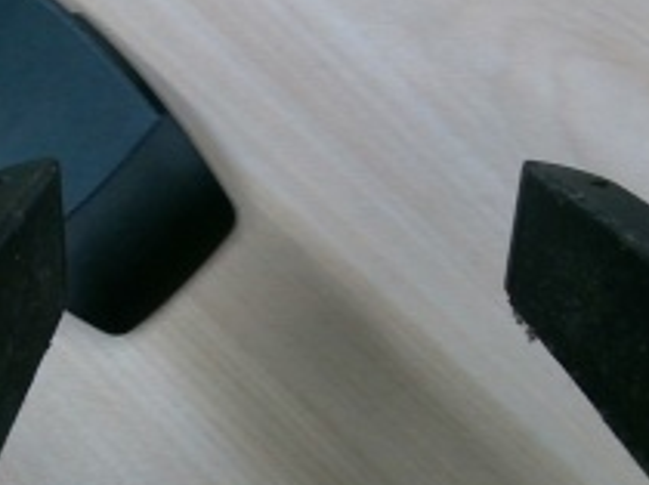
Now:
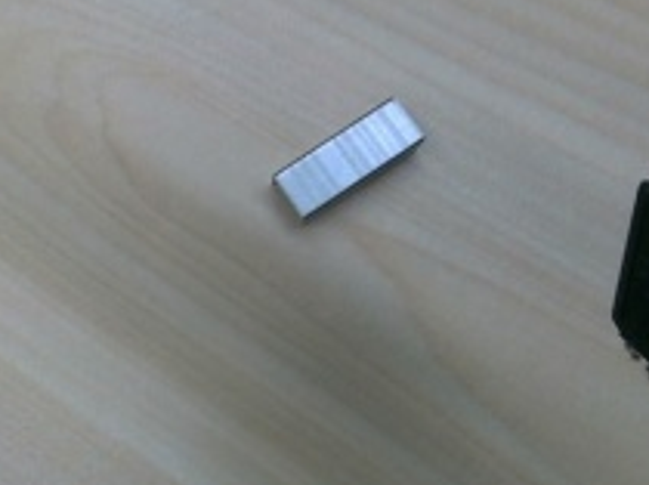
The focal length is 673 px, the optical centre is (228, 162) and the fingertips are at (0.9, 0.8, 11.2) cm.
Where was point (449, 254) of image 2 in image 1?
out of view
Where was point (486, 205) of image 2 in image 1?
out of view
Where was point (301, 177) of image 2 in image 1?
out of view
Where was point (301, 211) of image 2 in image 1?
out of view
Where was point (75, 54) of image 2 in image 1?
[529, 20]
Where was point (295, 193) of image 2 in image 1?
out of view
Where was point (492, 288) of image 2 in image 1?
out of view
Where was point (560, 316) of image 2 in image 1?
out of view
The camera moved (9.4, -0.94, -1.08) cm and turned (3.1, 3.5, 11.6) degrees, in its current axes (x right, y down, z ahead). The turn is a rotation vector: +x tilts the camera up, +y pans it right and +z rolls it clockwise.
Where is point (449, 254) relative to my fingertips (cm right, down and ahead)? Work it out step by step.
In image 1: out of view, so can't triangulate
Depth by eye: about 15.5 cm
Right of the camera = (x - centre x) * depth / focal length = (449 - 228) * 15.5 / 673 = 5.1 cm
Down from the camera = (y - centre y) * depth / focal length = (254 - 162) * 15.5 / 673 = 2.1 cm
Offset = (right, down, depth) - fingertips = (5.1, 2.1, 15.5) - (0.9, 0.8, 11.2) = (4.2, 1.3, 4.3) cm
Is that point where the fingertips would close? no
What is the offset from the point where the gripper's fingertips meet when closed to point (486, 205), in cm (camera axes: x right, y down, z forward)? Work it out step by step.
In image 1: out of view, so can't triangulate
Depth by eye: about 15.8 cm
Right of the camera = (x - centre x) * depth / focal length = (486 - 228) * 15.8 / 673 = 6.1 cm
Down from the camera = (y - centre y) * depth / focal length = (205 - 162) * 15.8 / 673 = 1.0 cm
Offset = (right, down, depth) - fingertips = (6.1, 1.0, 15.8) - (0.9, 0.8, 11.2) = (5.2, 0.2, 4.6) cm
Is that point where the fingertips would close? no
